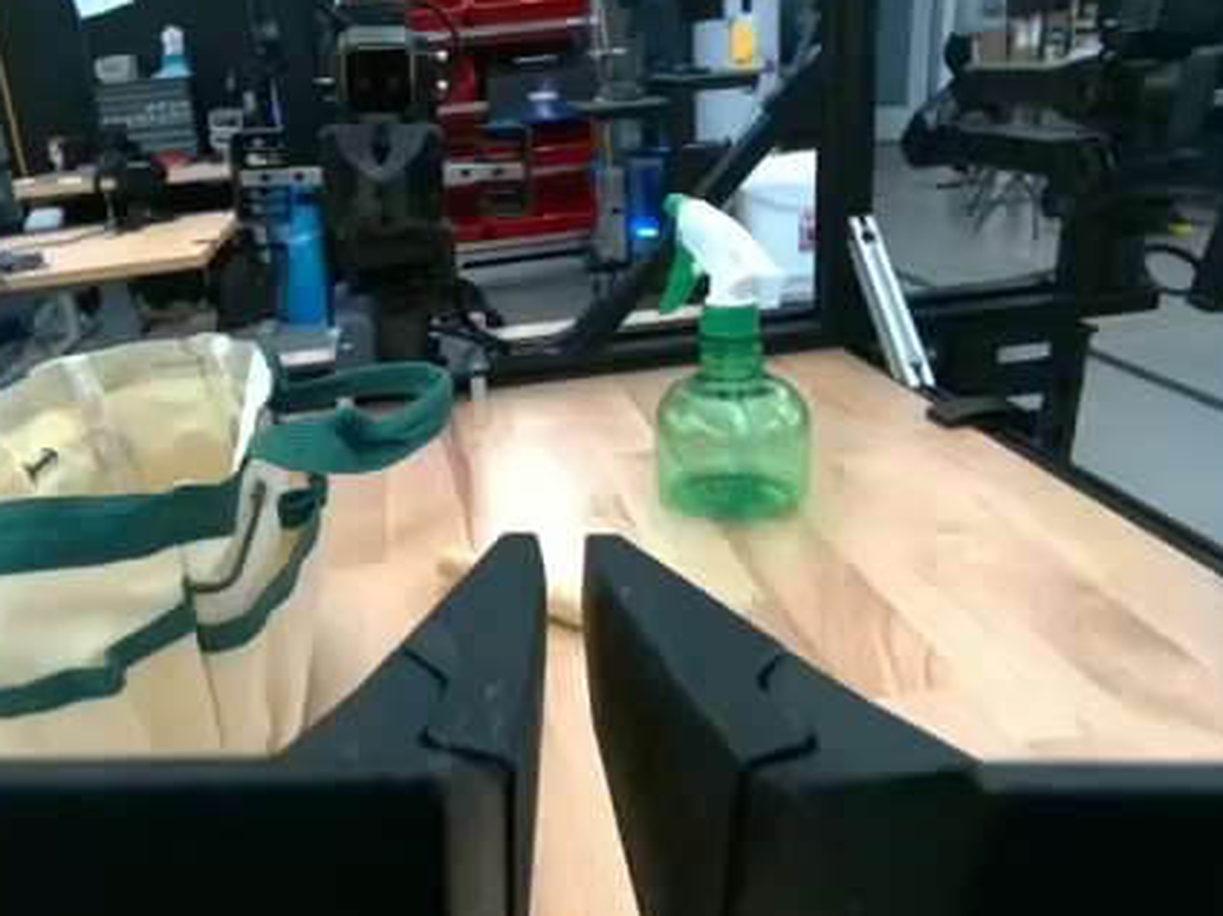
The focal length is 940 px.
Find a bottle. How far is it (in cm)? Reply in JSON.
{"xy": [735, 411], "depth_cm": 49.9}
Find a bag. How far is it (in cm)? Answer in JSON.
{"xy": [122, 501], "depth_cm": 26.0}
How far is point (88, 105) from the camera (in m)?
4.410
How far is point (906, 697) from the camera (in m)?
0.365
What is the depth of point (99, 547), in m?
0.256
